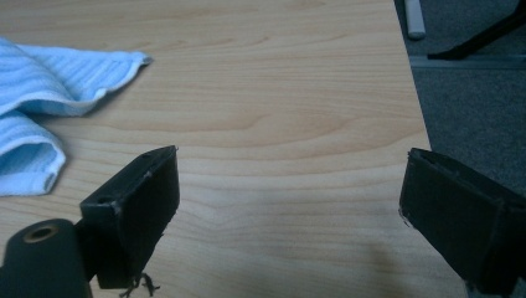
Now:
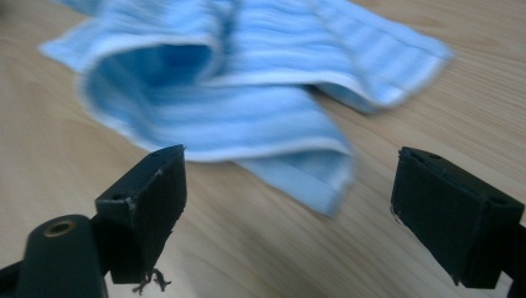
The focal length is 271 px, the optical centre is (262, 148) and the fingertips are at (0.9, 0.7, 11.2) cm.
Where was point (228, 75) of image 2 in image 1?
out of view
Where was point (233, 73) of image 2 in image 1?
out of view
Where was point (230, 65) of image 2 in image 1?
out of view
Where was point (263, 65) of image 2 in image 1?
out of view
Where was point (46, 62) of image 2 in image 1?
out of view
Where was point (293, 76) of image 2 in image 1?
[3, 108]
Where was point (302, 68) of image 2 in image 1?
[10, 101]
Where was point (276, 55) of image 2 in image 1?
out of view
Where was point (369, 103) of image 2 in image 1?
[72, 105]
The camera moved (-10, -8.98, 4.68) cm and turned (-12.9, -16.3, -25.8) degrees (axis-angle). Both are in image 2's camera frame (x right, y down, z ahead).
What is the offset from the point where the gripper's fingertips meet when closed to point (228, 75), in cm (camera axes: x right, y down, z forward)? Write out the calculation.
Match in image 1: out of view, so can't triangulate
Depth ~ 17.7 cm
Right of the camera = (x - centre x) * depth / focal length = (228 - 262) * 17.7 / 271 = -2.2 cm
Down from the camera = (y - centre y) * depth / focal length = (75 - 148) * 17.7 / 271 = -4.8 cm
Offset = (right, down, depth) - fingertips = (-2.2, -4.8, 17.7) - (0.9, 0.7, 11.2) = (-3.1, -5.5, 6.5) cm
Between the fingers? no
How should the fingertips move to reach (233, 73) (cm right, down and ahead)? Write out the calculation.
Match in image 1: out of view, so can't triangulate
Depth ~ 17.7 cm
Right of the camera = (x - centre x) * depth / focal length = (233 - 262) * 17.7 / 271 = -1.9 cm
Down from the camera = (y - centre y) * depth / focal length = (73 - 148) * 17.7 / 271 = -4.9 cm
Offset = (right, down, depth) - fingertips = (-1.9, -4.9, 17.7) - (0.9, 0.7, 11.2) = (-2.8, -5.6, 6.5) cm
Between the fingers? no
